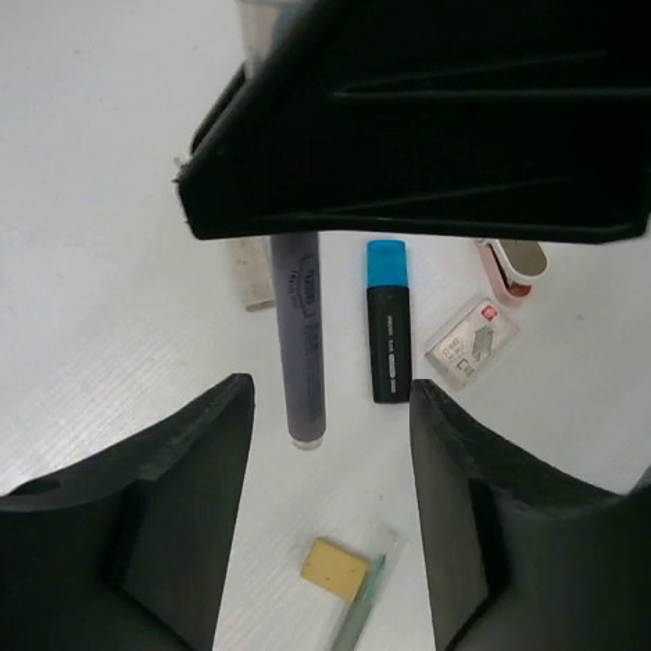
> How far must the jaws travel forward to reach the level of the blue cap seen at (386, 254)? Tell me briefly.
Something like 17.4cm.
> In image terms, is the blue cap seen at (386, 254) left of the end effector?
no
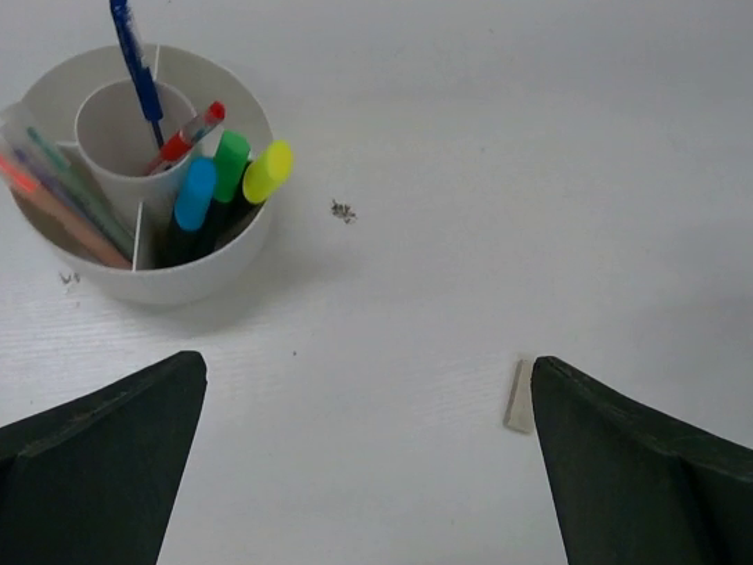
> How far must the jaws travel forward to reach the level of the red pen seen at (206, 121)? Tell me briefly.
Something like 15.0cm.
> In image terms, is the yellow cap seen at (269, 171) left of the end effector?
yes
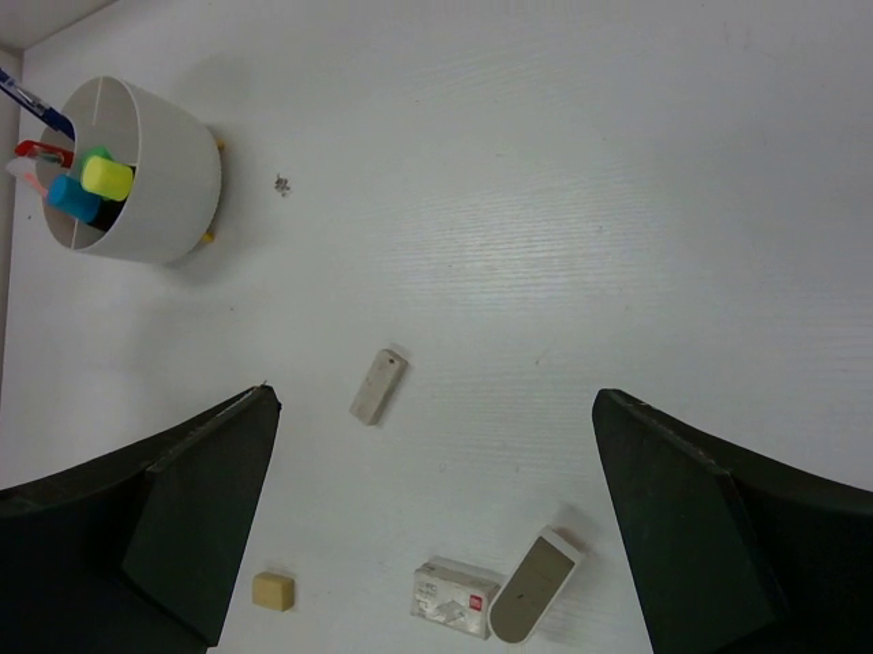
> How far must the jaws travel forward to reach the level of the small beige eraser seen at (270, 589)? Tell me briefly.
Something like 3.3cm.
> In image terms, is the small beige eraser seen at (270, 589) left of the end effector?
yes
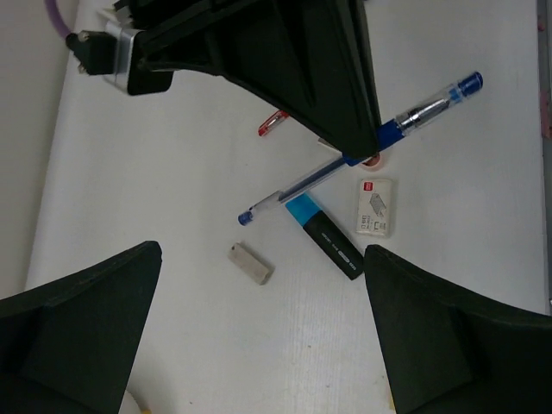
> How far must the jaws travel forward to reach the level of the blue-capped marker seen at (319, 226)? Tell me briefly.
Something like 12.2cm.
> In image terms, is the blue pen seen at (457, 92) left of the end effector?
no
